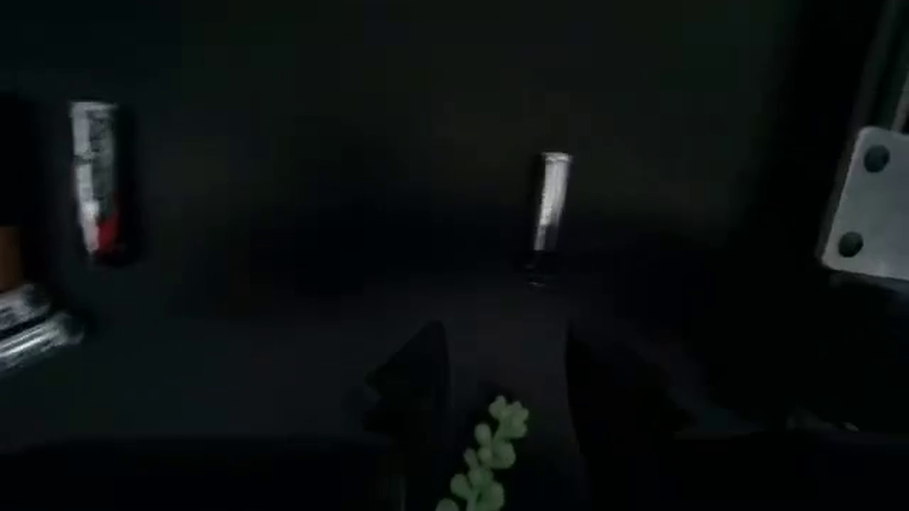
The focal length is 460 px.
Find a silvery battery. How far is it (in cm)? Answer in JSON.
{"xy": [93, 114], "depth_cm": 12.3}
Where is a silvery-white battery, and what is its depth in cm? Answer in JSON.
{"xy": [557, 161], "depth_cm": 15.3}
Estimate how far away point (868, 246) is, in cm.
16.6
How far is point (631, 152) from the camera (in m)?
0.16
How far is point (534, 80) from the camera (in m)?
0.15
